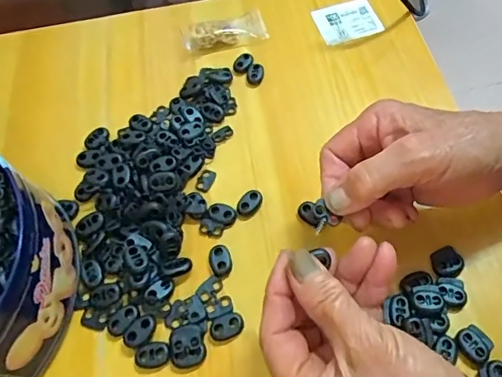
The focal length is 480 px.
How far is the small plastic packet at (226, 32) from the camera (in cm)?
46.1
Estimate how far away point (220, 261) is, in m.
0.336
